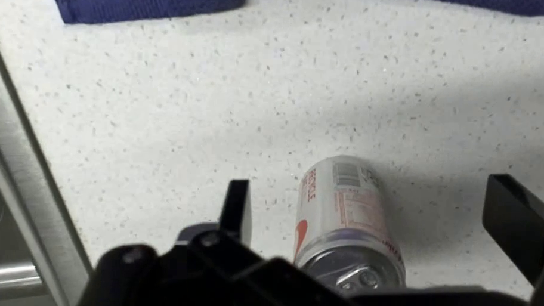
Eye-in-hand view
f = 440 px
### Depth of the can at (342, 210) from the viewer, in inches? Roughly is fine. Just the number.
9

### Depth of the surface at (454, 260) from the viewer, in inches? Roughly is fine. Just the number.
13

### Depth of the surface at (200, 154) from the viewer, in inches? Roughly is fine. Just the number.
12

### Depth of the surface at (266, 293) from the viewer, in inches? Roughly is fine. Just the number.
4

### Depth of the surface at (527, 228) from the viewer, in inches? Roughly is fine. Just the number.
5

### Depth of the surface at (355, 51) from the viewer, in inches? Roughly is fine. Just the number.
11

